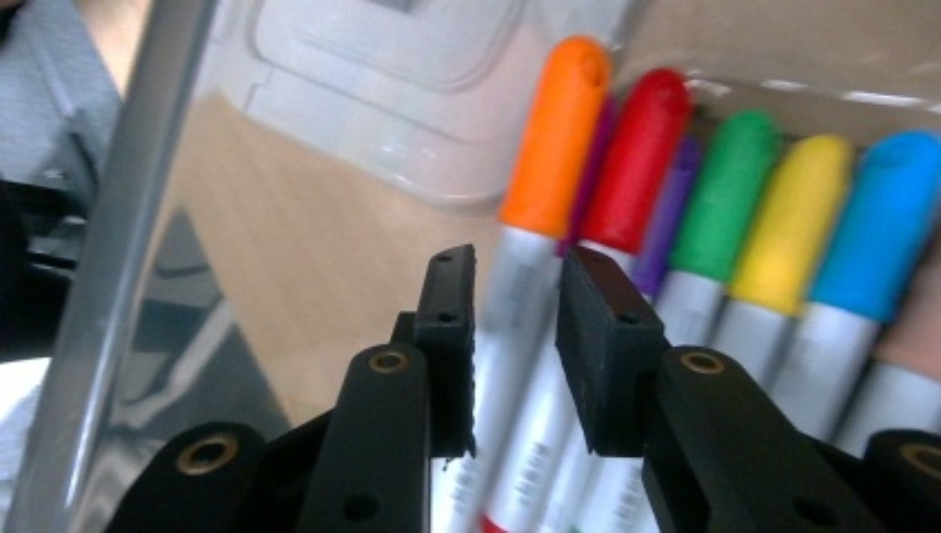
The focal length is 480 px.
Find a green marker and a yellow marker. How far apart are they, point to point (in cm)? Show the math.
Green marker: at (746, 141), depth ≈ 12.9 cm
Yellow marker: at (808, 185), depth ≈ 12.3 cm
Gap across the image ≈ 1.8 cm
Depth gap = 12.9 - 12.3 = 0.6 cm
Distance = sqrt(gap across the image^2 + depth gap^2) = sqrt(1.8^2 + 0.6^2) = 1.9 cm
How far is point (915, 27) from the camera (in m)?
0.133
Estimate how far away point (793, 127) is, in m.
0.141
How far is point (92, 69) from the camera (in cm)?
121.4
